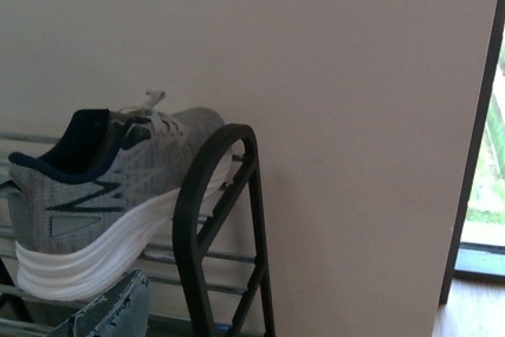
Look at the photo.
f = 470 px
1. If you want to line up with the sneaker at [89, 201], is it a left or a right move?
left
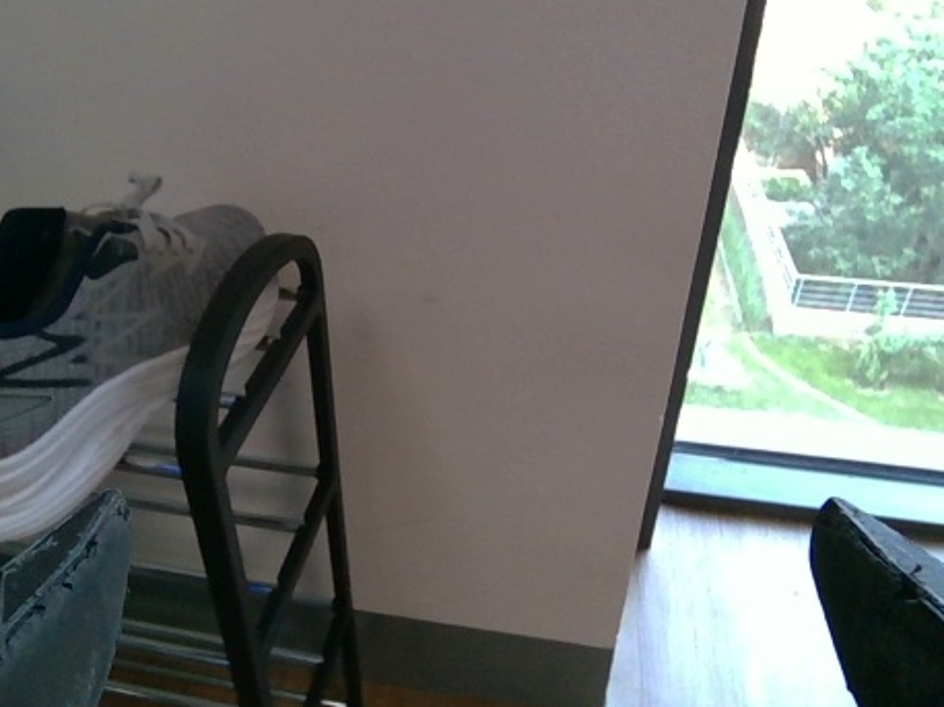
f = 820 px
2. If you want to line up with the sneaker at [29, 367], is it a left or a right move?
left
